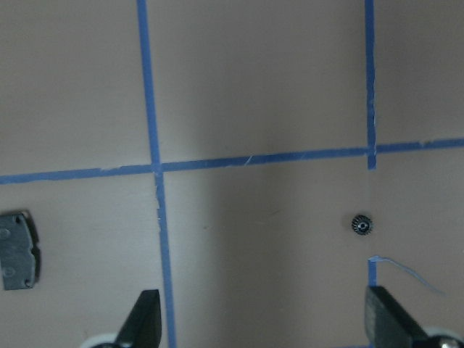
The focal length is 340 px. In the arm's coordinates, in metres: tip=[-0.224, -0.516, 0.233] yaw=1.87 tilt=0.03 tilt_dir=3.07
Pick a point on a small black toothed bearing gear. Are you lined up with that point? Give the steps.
Small black toothed bearing gear: pixel (361, 224)
Going straight down, the gripper lands at: (244, 208)
Offset right in the picture ≈ 0.134 m
Offset up in the picture ≈ -0.021 m
Picture right, in the arm's axes = (cos(yaw), sin(yaw)) = (cos(1.87), sin(1.87)) = (-0.295, 0.956)
Picture up, in the arm's axes = (-sin(yaw), cos(yaw)) = (-0.956, -0.295)
Move = offset right × picture right + offset up × picture up = 0.134 × (-0.295, 0.956) + (-0.021) × (-0.956, -0.295) = (-0.019, 0.134) m
Target = tip + move = (-0.224, -0.516) + (-0.019, 0.134) = (-0.243, -0.382) m
Distance to move = √((-0.019)² + 0.134²) = 0.135 m
Lined up (within 0.02 m)? 0.135 ≥ 0.02, so no
